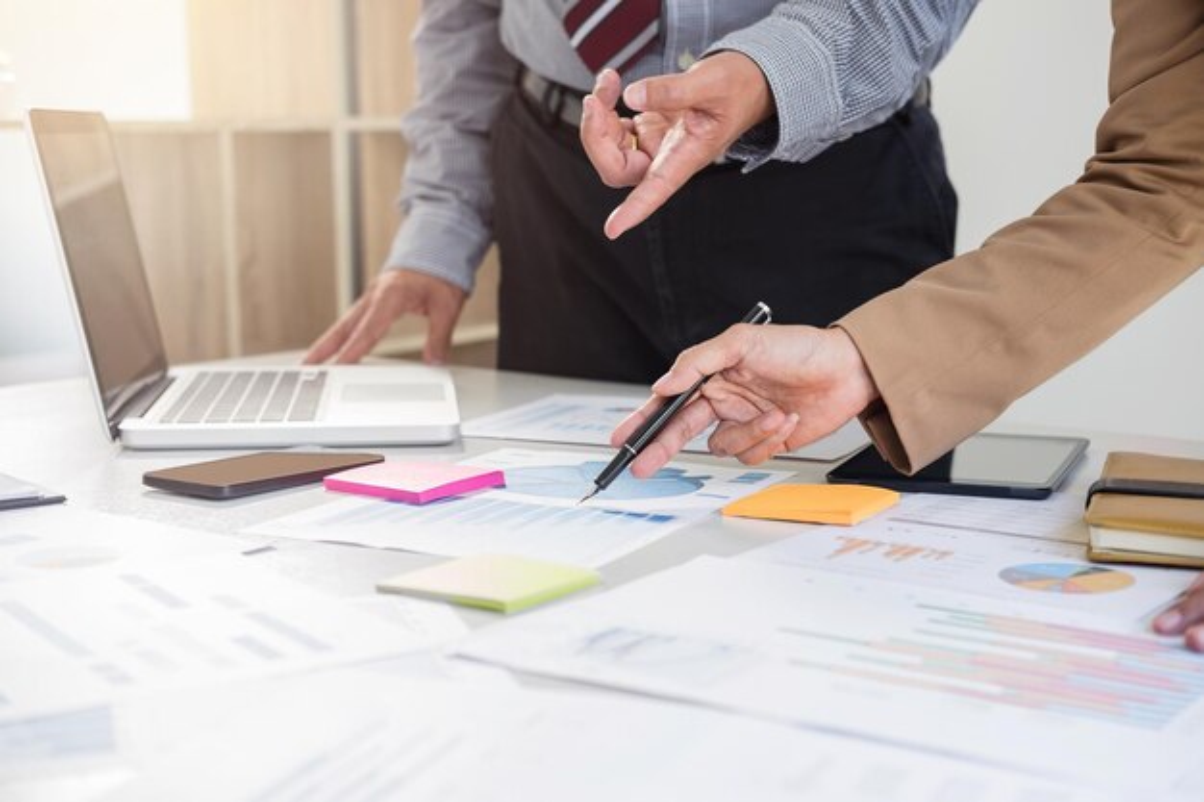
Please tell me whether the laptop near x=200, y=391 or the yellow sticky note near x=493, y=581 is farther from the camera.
The laptop.

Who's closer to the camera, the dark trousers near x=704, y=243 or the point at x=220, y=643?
The point at x=220, y=643.

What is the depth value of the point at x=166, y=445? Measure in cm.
Approx. 143.3 cm.

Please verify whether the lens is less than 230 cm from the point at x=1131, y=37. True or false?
True.

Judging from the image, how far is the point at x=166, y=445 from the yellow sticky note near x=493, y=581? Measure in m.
Approx. 0.397 m.

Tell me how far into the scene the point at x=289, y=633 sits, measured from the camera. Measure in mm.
Approx. 1054 mm.

